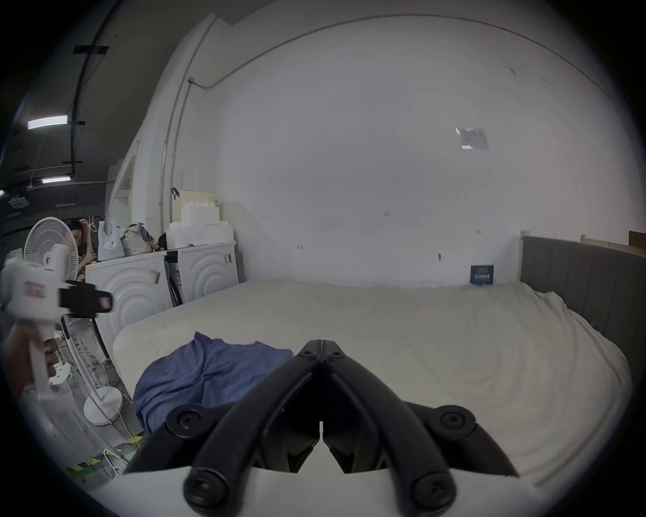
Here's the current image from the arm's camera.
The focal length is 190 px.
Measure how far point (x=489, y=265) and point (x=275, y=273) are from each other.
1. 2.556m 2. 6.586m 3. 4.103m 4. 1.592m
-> 4
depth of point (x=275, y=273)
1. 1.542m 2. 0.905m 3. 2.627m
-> 1
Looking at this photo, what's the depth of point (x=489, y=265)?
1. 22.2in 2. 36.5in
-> 2
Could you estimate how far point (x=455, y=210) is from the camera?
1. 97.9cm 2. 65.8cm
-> 1
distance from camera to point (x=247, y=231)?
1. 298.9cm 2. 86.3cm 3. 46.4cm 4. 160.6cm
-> 4
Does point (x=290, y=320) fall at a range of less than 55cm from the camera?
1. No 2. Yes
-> 1
